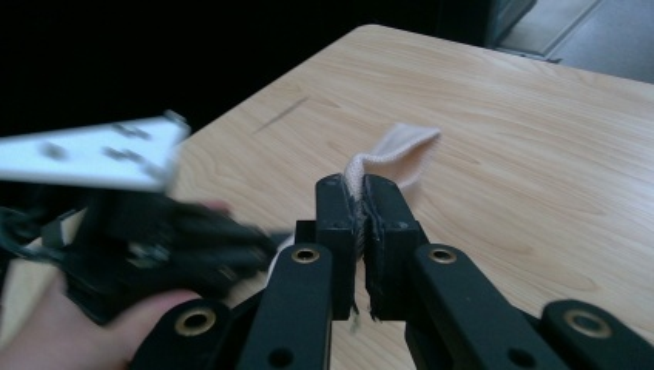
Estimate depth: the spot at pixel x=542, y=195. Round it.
Around 27 centimetres.

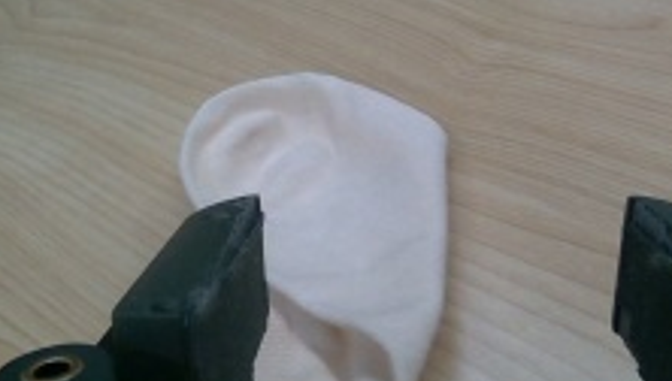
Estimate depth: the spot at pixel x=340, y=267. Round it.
Around 20 centimetres.

